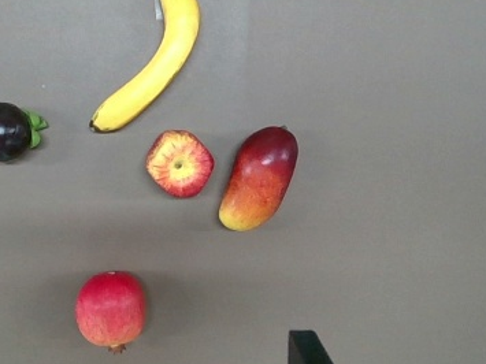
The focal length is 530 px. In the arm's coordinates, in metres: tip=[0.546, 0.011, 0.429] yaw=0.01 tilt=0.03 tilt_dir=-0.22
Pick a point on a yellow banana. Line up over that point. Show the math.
Yellow banana: pixel (138, 93)
Going straight down, the gripper lands at: (149, 170)
Offset right in the image: about -0.009 m
Offset up in the image: about 0.078 m
Image right, in the arm's axes = (cos(yaw), sin(yaw)) = (cos(0.01), sin(0.01)) = (1.000, 0.010)
Image up, in the arm's axes = (-sin(yaw), cos(yaw)) = (-0.010, 1.000)
Move = offset right * image right + offset up * image up = -0.009 * (1.000, 0.010) + 0.078 * (-0.010, 1.000) = (-0.010, 0.078) m
Target = tip + move = (0.546, 0.011) + (-0.010, 0.078) = (0.536, 0.089) m
Length of the move = sqrt((-0.010)^2 + 0.078^2) = 0.079 m
Lined up before the move (within 0.02 m)? 0.079 >= 0.02, so no
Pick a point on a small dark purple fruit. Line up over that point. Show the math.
Small dark purple fruit: pixel (7, 130)
Going straight down, the gripper lands at: (149, 170)
Offset right in the image: about -0.145 m
Offset up in the image: about 0.042 m
Image right, in the arm's axes = (cos(yaw), sin(yaw)) = (cos(0.01), sin(0.01)) = (1.000, 0.010)
Image up, in the arm's axes = (-sin(yaw), cos(yaw)) = (-0.010, 1.000)
Move = offset right * image right + offset up * image up = -0.145 * (1.000, 0.010) + 0.042 * (-0.010, 1.000) = (-0.145, 0.041) m
Target = tip + move = (0.546, 0.011) + (-0.145, 0.041) = (0.401, 0.052) m
Length of the move = sqrt((-0.145)^2 + 0.041^2) = 0.151 m
Lined up before the move (within 0.02 m)? 0.151 >= 0.02, so no
